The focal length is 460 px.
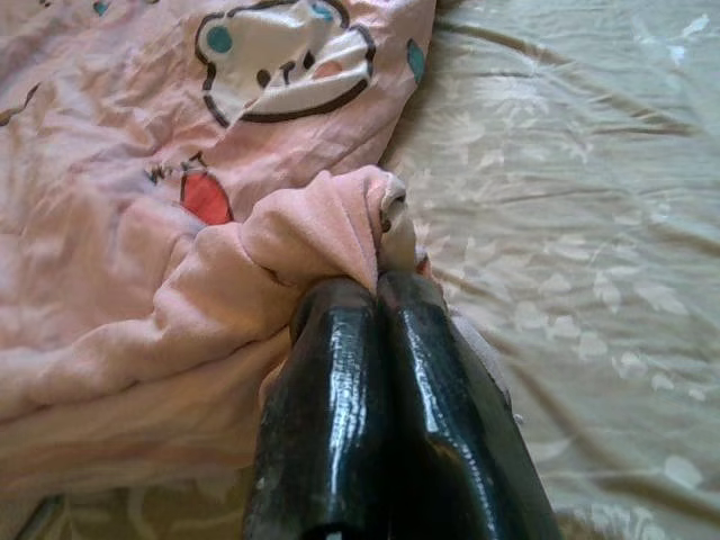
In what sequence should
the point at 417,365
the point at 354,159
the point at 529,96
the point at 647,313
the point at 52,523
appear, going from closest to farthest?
the point at 417,365, the point at 52,523, the point at 647,313, the point at 354,159, the point at 529,96

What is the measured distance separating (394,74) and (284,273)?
446 mm

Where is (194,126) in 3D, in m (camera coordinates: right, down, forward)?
(-0.163, -0.141, 0.448)

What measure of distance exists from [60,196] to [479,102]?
1.503 feet

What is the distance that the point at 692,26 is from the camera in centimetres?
62.5

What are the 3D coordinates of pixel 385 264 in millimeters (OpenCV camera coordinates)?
(6, 0, 99)

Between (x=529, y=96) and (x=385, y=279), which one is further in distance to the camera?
(x=529, y=96)

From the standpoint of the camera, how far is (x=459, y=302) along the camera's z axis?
0.38 m

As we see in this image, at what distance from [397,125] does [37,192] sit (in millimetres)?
364

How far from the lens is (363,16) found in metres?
0.49

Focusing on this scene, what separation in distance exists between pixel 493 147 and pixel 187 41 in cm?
36.0

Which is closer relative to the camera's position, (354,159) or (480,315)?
(480,315)

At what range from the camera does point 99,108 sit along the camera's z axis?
45.8 centimetres

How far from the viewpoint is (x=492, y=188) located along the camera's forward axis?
46.2cm

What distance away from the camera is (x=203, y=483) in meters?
0.30

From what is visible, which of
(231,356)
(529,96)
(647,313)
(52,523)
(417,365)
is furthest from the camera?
(529,96)

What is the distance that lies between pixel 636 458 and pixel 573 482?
1.91 inches

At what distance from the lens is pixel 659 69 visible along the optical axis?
57.5cm

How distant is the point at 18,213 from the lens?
1.239 ft

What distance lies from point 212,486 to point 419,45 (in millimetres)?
505

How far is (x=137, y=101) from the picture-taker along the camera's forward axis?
0.47 m

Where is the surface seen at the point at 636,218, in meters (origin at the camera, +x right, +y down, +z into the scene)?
(0.273, -0.047, 0.429)

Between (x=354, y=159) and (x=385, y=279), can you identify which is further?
(x=354, y=159)
